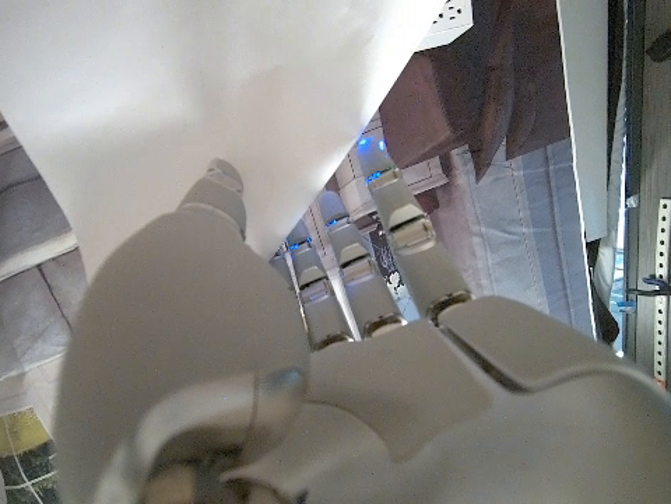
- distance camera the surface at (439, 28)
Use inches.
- Around 21.2 in.
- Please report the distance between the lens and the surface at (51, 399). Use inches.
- Around 19.1 in.
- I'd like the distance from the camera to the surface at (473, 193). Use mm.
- Around 666 mm.
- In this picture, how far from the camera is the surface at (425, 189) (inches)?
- Around 25.5 in.
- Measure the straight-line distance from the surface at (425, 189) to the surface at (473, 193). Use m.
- Around 0.096 m.
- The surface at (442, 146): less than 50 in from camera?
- Yep.
